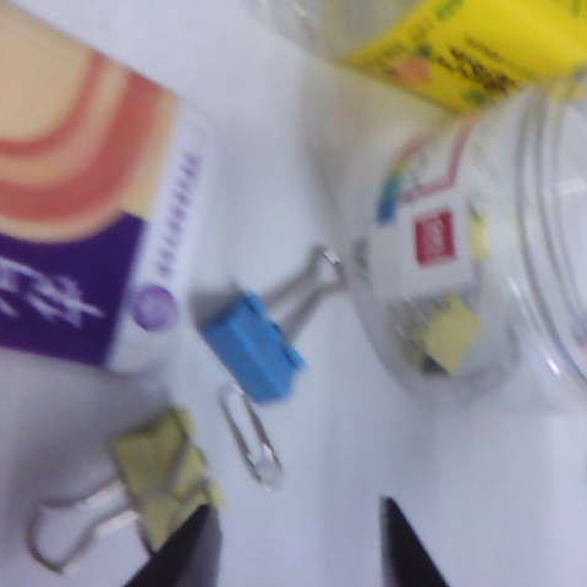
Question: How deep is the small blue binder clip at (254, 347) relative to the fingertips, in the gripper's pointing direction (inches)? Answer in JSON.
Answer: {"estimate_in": 1.8}

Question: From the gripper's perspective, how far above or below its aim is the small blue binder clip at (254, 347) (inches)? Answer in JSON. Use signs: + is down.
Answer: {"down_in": -0.1}

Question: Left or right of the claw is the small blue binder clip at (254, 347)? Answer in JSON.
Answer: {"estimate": "left"}

